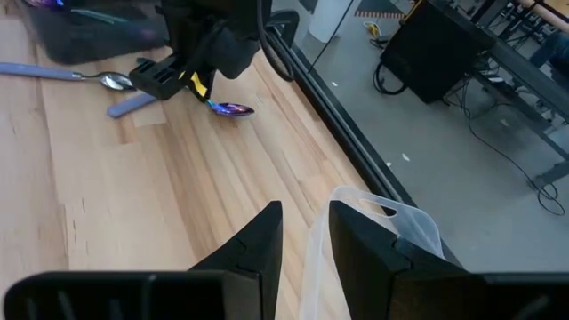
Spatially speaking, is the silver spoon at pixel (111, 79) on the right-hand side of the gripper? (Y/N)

N.

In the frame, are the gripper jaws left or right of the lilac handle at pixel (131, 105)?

Right.

